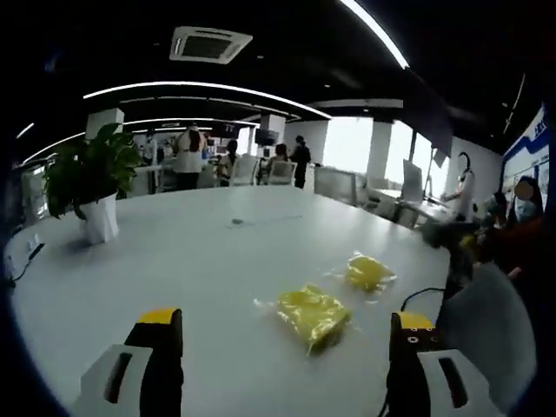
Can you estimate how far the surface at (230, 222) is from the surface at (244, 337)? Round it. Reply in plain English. That's roughly 38 centimeters.
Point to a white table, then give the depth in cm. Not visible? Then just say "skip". (208, 261), 35 centimeters
